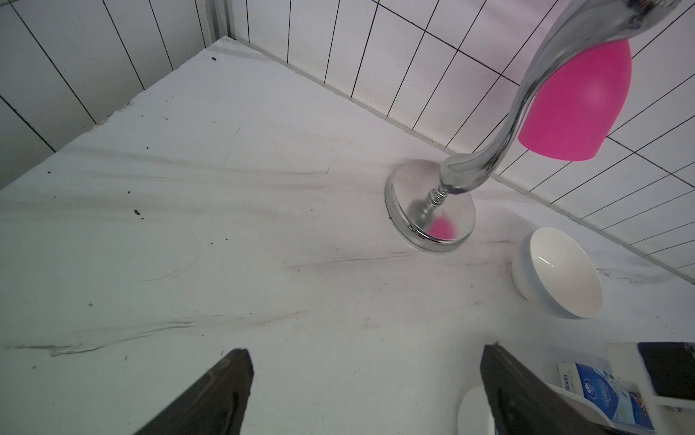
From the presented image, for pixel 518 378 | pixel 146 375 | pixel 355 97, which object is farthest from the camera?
pixel 355 97

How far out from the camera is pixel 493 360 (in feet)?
0.273

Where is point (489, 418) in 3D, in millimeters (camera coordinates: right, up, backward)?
(146, -204, -264)

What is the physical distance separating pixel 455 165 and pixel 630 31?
16.4 cm

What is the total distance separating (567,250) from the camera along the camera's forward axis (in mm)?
356

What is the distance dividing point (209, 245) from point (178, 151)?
0.415 ft

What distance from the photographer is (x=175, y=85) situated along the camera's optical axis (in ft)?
1.119

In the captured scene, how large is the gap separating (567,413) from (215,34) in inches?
23.06

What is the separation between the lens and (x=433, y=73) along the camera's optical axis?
15.76 inches

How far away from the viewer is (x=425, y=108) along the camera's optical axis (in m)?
0.443

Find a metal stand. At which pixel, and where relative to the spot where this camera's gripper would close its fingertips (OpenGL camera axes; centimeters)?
(431, 210), offset (10.9, 6.0, -25.8)

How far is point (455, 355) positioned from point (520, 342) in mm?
109

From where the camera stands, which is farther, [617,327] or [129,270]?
[617,327]

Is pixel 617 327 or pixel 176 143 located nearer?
pixel 176 143

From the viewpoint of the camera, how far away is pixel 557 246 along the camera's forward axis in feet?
1.176

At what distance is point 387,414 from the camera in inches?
9.51

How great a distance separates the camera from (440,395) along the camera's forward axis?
0.265 m

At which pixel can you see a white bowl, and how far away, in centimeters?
[560,278], 37.0 centimeters

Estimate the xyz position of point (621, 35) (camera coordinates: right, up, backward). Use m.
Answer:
(0.186, 0.120, -0.169)
